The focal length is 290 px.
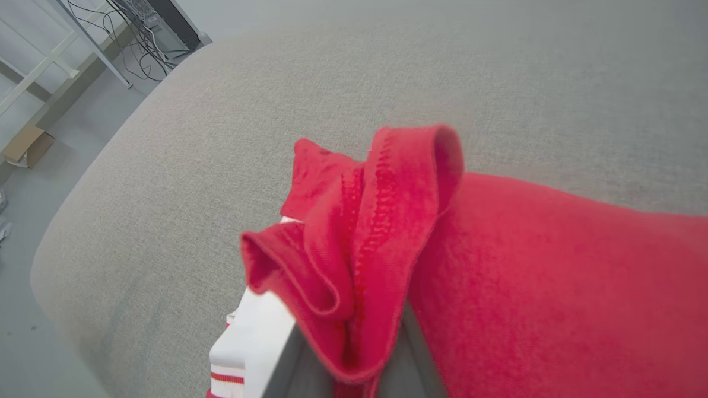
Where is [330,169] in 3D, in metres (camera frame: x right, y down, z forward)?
(-0.014, -0.017, 0.176)

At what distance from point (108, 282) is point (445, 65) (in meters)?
0.370

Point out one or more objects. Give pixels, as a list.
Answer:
- garment [359,241]

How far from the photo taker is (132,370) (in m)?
0.217

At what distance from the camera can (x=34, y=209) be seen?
121.7 cm

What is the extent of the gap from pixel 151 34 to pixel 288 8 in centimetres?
96.5

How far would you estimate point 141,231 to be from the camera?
0.955 ft

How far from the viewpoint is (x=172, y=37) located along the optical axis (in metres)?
1.322

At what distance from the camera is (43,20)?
1459 millimetres

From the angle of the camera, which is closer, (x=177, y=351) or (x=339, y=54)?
(x=177, y=351)

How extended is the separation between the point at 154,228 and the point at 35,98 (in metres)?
1.948

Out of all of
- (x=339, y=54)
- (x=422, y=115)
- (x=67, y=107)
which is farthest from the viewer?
(x=67, y=107)

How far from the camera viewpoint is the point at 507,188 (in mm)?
149

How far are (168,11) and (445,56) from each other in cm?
144.9

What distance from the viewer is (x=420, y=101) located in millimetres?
230

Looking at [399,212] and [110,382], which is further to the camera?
[110,382]

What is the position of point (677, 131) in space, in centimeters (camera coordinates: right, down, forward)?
(17.1, -3.6, 14.9)

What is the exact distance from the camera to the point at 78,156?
1.329 metres
